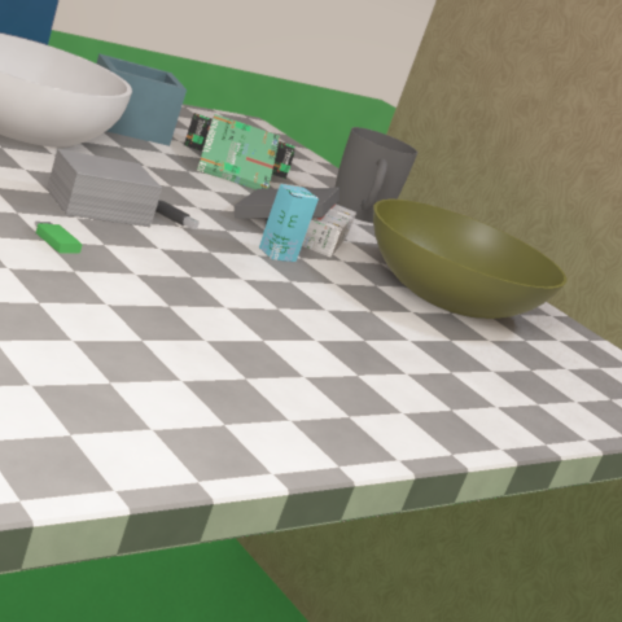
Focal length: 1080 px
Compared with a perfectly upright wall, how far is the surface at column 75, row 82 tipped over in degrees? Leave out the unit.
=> 18
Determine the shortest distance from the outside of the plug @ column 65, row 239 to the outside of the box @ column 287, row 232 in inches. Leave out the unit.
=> 8
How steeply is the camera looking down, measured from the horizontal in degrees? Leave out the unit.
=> 20
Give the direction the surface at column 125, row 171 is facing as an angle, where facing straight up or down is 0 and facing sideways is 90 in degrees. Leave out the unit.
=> 0
